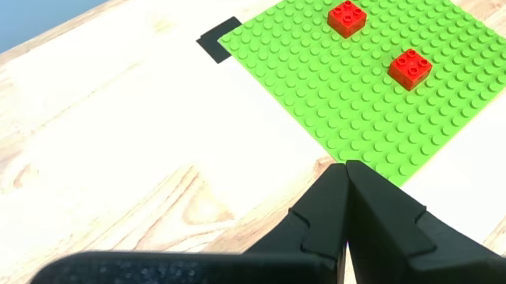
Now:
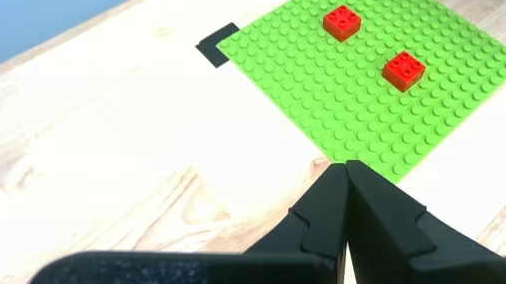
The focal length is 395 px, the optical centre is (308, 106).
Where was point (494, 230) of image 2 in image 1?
[501, 233]
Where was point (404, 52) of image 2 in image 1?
[410, 50]
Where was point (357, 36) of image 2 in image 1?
[362, 32]
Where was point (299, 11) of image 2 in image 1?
[303, 6]
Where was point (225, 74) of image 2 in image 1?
[227, 70]
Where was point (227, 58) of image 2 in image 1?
[229, 53]
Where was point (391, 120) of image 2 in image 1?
[397, 119]
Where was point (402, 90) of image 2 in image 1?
[408, 89]
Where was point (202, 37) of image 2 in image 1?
[203, 31]
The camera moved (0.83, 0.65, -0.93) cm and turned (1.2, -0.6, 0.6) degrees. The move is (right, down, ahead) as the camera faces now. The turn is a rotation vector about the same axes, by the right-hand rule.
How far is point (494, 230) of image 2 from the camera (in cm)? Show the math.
Same point in image 1: (501, 233)
Lens distortion: small
Corrected for the turn = (501, 233) rotated by (-1.2, 0.6, -0.6) degrees = (509, 241)
Parallax in x = 509 - 494 = 15 px
Pixels from centre = 509 - 308 = 201 px
Depth = (focal length * move right - pixels from centre * move ahead) / parallax = (395 * 0.83 - 201 * (-0.93)) / 15 = (327.85 - (-186.93)) / 15 = 514.78 / 15 = 34.3 cm
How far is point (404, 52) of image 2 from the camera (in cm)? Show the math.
Same point in image 1: (410, 50)
Lens distortion: small
Corrected for the turn = (410, 50) rotated by (-1.2, 0.6, -0.6) degrees = (414, 57)
Parallax in x = 414 - 404 = 10 px
Pixels from centre = 414 - 308 = 106 px
Depth = (focal length * move right - pixels from centre * move ahead) / parallax = (395 * 0.83 - 106 * (-0.93)) / 10 = (327.85 - (-98.58)) / 10 = 426.43 / 10 = 42.6 cm
